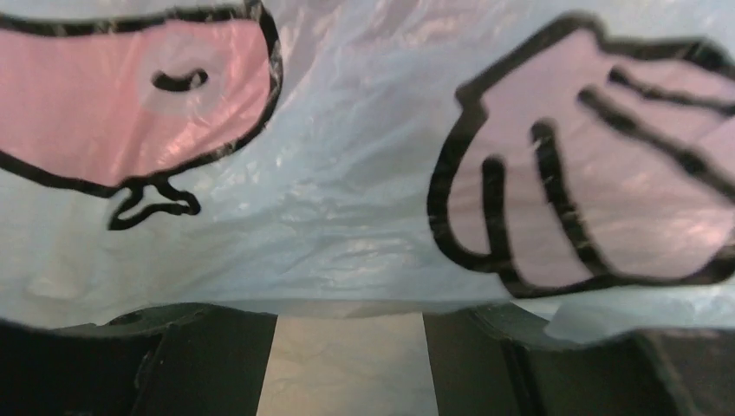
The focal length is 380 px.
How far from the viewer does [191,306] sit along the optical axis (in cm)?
8.6

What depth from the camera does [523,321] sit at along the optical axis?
0.077 metres

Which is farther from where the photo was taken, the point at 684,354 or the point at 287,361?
the point at 287,361

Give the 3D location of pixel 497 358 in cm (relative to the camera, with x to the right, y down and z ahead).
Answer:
(2.2, 2.5, 6.2)

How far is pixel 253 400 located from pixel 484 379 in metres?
0.076

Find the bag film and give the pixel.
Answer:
(347, 173)

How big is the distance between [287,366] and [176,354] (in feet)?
0.240

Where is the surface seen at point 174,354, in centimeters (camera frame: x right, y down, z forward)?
(-3.4, 2.5, 6.5)

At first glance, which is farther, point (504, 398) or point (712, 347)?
point (504, 398)

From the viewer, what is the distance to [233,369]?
9.5cm

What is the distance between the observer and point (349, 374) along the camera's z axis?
129mm

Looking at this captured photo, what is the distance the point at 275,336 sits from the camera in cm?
13.3

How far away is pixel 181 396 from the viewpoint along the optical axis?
69 millimetres

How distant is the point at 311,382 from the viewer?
0.131 metres

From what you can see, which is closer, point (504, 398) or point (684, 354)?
point (684, 354)

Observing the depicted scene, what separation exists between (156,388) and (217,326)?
2.4 cm

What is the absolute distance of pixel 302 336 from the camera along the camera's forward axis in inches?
5.26

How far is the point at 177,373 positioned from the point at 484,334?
0.185ft
